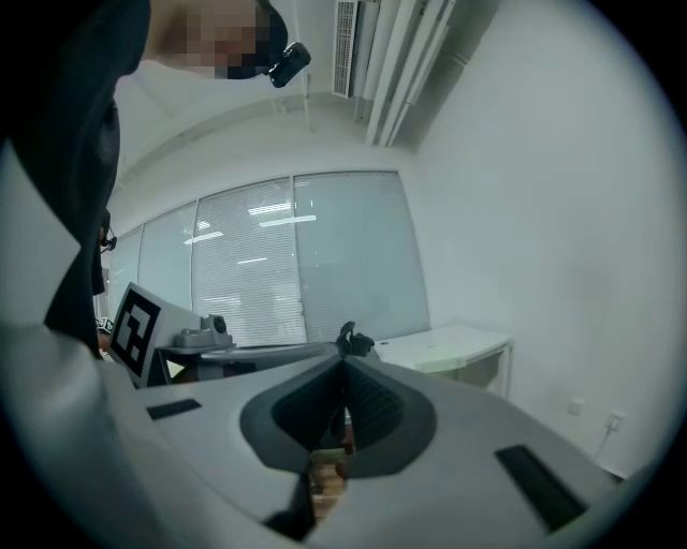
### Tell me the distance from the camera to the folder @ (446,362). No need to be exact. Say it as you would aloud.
Sixty-five centimetres.

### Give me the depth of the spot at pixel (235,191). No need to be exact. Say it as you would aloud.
One hundred thirty-two centimetres.

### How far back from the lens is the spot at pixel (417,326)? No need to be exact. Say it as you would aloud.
One hundred thirty-one centimetres.

